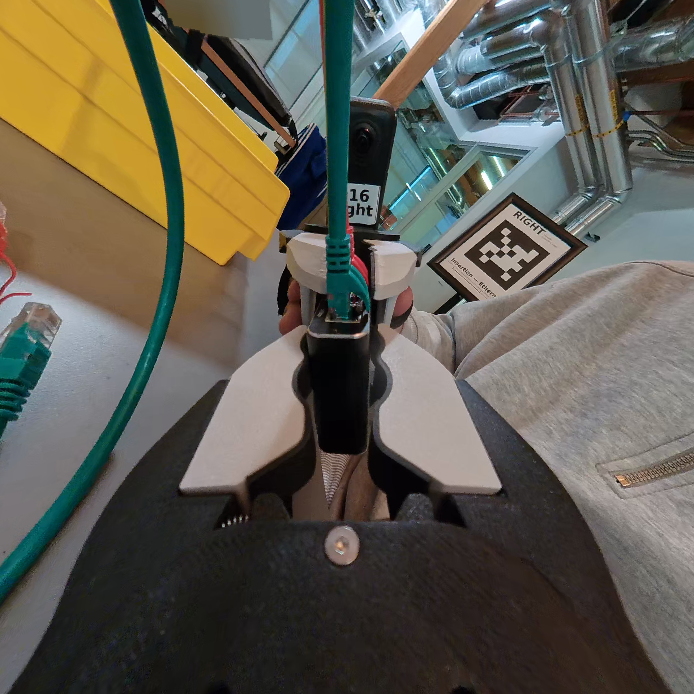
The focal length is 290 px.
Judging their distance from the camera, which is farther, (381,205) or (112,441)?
(381,205)

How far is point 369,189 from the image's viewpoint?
0.734ft

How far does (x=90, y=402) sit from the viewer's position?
0.124 meters

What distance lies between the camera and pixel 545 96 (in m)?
2.609

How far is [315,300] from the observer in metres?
0.150

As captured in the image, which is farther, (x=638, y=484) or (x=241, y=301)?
(x=241, y=301)

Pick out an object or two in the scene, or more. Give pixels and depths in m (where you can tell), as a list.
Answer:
- yellow bin [150, 150]
- small black switch [338, 390]: 0.108 m
- framed black-and-white marker sign [507, 251]: 0.783 m

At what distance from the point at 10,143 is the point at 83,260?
0.107m

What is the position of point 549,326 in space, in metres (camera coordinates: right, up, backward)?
(0.213, 0.022, -0.306)

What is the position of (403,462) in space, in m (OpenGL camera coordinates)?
(0.013, -0.027, -0.068)

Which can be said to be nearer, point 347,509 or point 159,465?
point 159,465

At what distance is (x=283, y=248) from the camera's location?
17.5 cm

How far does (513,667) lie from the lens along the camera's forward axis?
1.50 inches

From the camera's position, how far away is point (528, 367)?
282 millimetres

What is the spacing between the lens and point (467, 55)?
2.903 metres

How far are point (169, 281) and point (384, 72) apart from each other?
5.765 m

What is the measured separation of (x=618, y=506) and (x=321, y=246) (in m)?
0.239

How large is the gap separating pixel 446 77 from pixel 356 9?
2.469 metres
